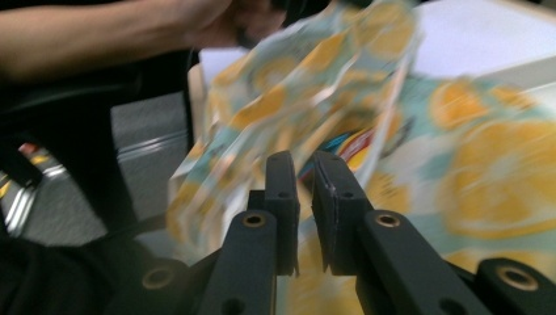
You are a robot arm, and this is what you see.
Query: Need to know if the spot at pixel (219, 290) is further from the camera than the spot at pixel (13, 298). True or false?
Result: False.
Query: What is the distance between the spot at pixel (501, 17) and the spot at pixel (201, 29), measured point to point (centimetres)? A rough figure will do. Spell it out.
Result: Forty-five centimetres.
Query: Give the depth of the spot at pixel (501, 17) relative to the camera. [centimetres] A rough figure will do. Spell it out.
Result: Forty-three centimetres.
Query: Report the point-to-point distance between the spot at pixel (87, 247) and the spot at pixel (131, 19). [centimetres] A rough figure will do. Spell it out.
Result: Twenty-six centimetres.
